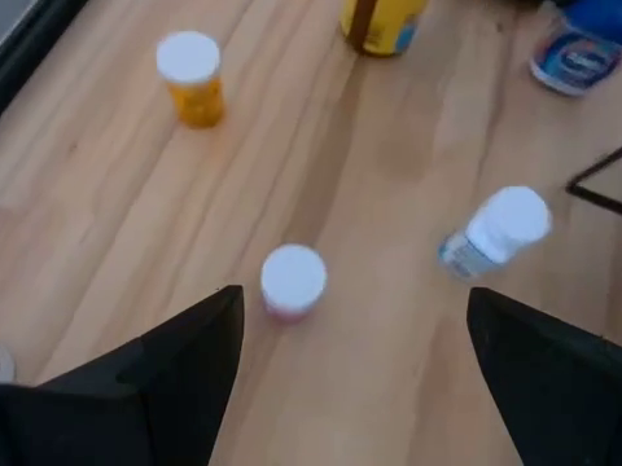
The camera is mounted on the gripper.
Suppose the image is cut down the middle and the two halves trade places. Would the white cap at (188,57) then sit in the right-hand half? Yes.
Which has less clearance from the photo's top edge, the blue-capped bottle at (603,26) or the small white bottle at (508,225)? The blue-capped bottle.
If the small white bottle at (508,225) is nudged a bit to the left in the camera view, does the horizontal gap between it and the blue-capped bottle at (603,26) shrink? No.
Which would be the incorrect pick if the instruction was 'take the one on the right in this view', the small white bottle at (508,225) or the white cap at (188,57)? The white cap.
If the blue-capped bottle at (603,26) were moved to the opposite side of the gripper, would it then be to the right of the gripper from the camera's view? No.
